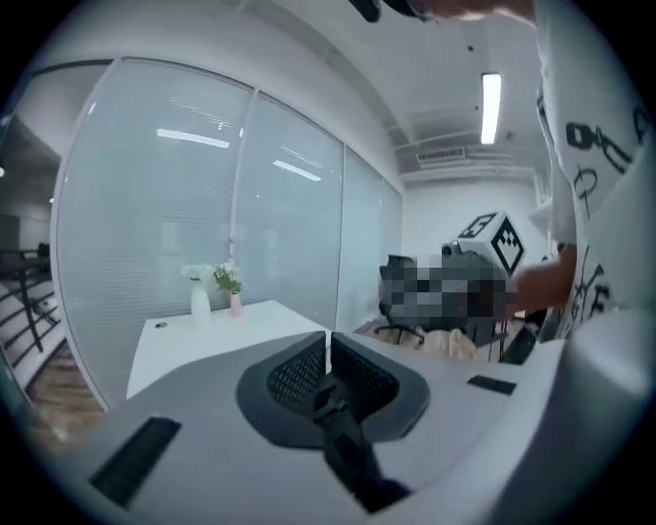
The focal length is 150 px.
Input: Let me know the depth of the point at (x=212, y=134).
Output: Close to 0.63 m.
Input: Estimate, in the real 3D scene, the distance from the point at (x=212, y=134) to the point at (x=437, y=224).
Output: Approximately 3.35 m.
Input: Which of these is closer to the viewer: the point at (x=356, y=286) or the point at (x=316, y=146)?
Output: It looks like the point at (x=316, y=146) is nearer.
